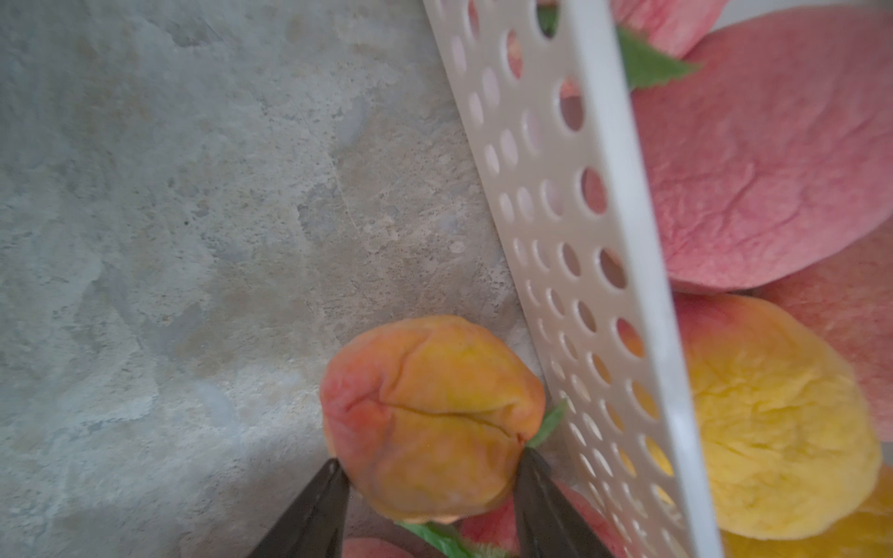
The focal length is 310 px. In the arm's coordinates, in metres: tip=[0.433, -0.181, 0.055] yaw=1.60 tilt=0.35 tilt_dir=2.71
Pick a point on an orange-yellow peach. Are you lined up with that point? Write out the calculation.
Orange-yellow peach: at (432, 400)
Going straight down, the gripper lands at: (436, 466)
Error right in the image ≈ -0.002 m
Error up in the image ≈ 0.024 m
Image right, in the arm's axes = (cos(yaw), sin(yaw)) = (cos(1.60), sin(1.60)) = (-0.029, 1.000)
Image up, in the arm's axes = (-sin(yaw), cos(yaw)) = (-1.000, -0.029)
Move = error right × image right + error up × image up = -0.002 × (-0.029, 1.000) + 0.024 × (-1.000, -0.029) = (-0.024, -0.003) m
Goal = tip + move = (0.433, -0.181) + (-0.024, -0.003) = (0.409, -0.184) m
Distance to move = √((-0.024)² + (-0.003)²) = 0.024 m
Lined up (within 0.02 m)? 0.024 ≥ 0.02, so no
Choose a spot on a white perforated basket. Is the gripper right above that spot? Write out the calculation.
White perforated basket: at (584, 256)
Going straight down, the gripper lands at: (436, 466)
Error right in the image ≈ 0.027 m
Error up in the image ≈ 0.060 m
Image right, in the arm's axes = (cos(yaw), sin(yaw)) = (cos(1.60), sin(1.60)) = (-0.029, 1.000)
Image up, in the arm's axes = (-sin(yaw), cos(yaw)) = (-1.000, -0.029)
Move = error right × image right + error up × image up = 0.027 × (-0.029, 1.000) + 0.060 × (-1.000, -0.029) = (-0.061, 0.025) m
Goal = tip + move = (0.433, -0.181) + (-0.061, 0.025) = (0.372, -0.156) m
Distance to move = √((-0.061)² + 0.025²) = 0.066 m
Lined up (within 0.02 m)? 0.066 ≥ 0.02, so no
